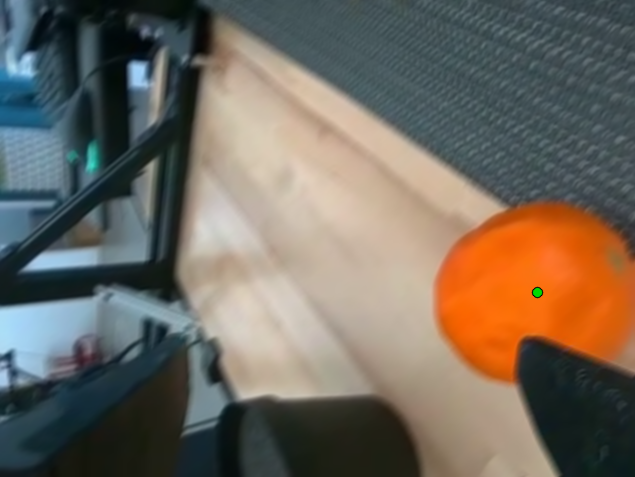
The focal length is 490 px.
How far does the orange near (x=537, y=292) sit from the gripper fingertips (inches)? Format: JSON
{"result_in": 3.4}
